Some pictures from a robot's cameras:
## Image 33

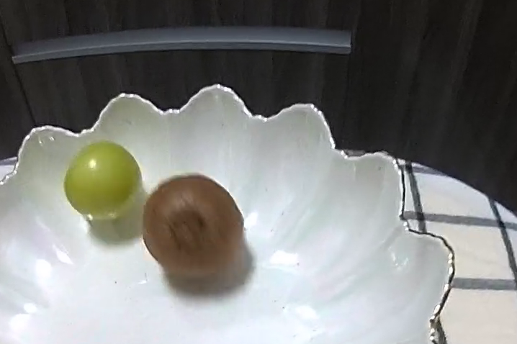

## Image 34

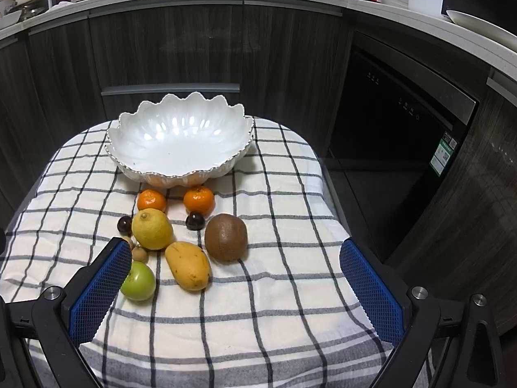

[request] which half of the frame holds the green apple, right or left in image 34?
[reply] Left.
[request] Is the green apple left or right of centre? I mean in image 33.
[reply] Left.
